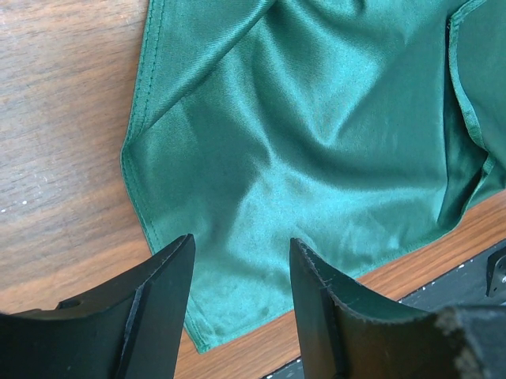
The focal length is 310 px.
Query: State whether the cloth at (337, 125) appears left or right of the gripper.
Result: I'm going with right.
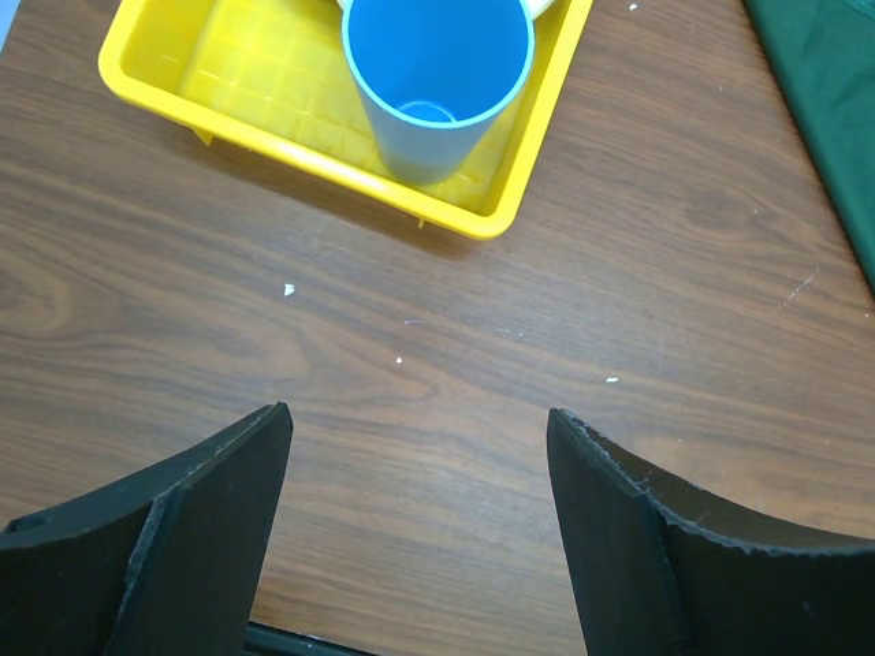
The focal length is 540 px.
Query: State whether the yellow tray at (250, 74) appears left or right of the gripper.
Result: I'm going with left.
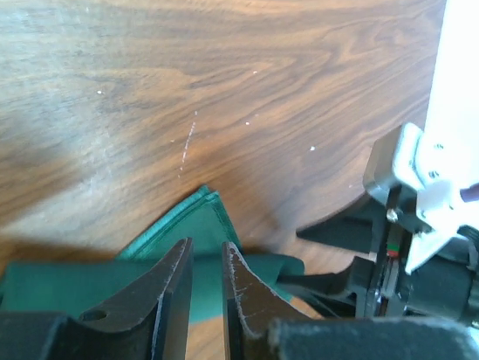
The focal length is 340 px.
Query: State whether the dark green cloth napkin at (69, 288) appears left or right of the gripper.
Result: I'm going with left.
